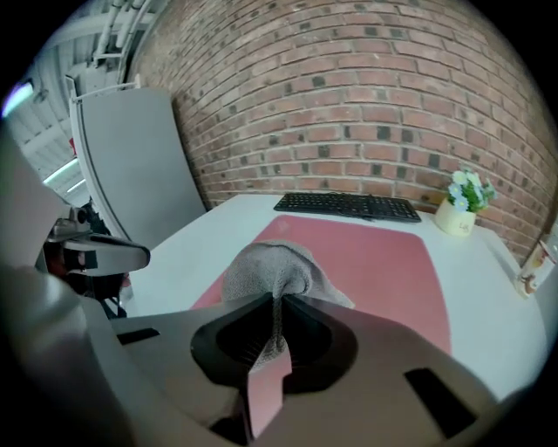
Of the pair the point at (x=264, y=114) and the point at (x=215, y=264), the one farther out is the point at (x=264, y=114).
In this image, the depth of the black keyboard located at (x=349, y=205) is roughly 356 millimeters.
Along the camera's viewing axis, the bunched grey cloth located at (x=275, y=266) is 112 millimeters out.
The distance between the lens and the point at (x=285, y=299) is 94 millimeters.
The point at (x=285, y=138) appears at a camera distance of 429 millimeters.
